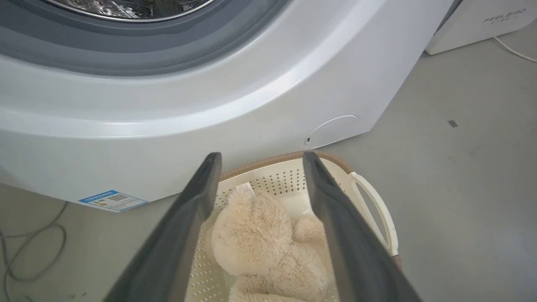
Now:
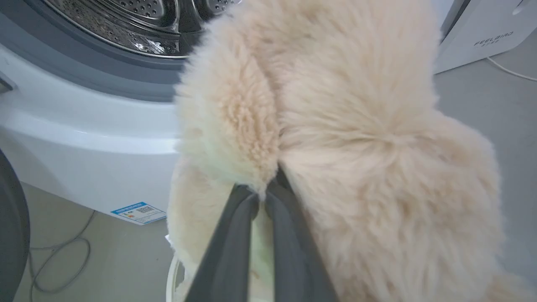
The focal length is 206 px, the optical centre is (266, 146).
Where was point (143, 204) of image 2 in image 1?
[114, 192]
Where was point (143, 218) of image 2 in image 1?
[117, 206]
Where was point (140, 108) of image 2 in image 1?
[87, 84]
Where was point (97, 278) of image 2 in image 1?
[73, 267]
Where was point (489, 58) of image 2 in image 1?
[496, 37]
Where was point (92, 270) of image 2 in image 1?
[68, 259]
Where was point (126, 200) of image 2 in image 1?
[93, 189]
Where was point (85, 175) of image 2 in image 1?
[36, 164]
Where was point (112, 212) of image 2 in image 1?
[81, 201]
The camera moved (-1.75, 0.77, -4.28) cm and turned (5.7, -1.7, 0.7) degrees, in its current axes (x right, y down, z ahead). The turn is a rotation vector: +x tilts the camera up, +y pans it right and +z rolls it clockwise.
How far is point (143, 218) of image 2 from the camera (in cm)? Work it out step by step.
Same point in image 1: (117, 206)
Lens distortion: small
Without the rotation = (117, 206) rotated by (-5.7, 1.7, -0.7) degrees = (122, 229)
Shift in x = 122 - 143 = -21 px
Pixels from centre = 122 - 266 = -144 px
Depth = (focal length * move right - pixels from centre * move ahead) / shift = (206 * (-1.75) - (-144) * (-4.28)) / (-21) = (-360.5 - 616.32) / (-21) = -976.82 / (-21) = 46.5 cm
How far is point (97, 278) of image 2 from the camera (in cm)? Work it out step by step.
Same point in image 1: (73, 267)
Lens distortion: too large to triangulate
Estimated depth ~ 46.7 cm
